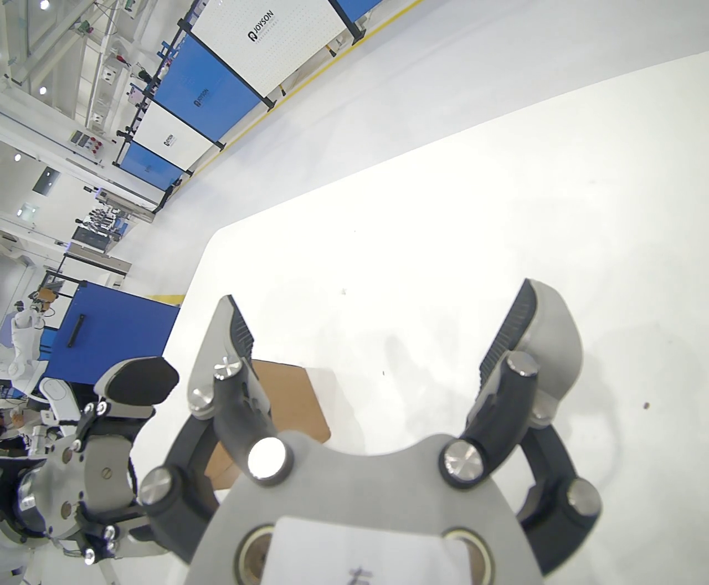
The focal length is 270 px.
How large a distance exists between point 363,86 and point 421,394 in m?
2.310

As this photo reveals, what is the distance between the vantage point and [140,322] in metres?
1.155

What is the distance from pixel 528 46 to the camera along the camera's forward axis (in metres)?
1.124

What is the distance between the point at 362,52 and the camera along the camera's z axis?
2174 millimetres

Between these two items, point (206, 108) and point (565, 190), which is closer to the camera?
point (565, 190)

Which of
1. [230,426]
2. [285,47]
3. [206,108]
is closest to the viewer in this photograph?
[230,426]

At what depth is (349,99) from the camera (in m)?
1.991

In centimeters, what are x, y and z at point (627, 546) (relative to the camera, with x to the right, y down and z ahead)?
(13.3, 13.2, 11.3)

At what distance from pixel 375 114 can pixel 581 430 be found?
6.313ft

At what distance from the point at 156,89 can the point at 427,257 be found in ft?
14.882

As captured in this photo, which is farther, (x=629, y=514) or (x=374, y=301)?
(x=374, y=301)

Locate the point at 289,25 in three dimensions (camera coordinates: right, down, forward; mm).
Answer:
(-668, -2425, 2379)

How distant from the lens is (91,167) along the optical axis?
152.66 inches

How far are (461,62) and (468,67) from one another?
0.273ft

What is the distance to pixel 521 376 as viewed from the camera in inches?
2.85

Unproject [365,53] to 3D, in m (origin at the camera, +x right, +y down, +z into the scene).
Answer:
(0.052, -1.884, 2.127)

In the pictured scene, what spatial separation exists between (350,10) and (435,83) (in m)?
1.619

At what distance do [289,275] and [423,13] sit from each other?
8.158 feet

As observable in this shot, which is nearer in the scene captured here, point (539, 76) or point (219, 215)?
point (539, 76)

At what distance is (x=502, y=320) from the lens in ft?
0.639

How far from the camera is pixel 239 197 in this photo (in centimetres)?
262.3

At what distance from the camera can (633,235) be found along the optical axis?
0.164 metres

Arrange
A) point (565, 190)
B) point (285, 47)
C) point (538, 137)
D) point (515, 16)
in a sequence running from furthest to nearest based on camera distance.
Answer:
point (285, 47), point (515, 16), point (538, 137), point (565, 190)
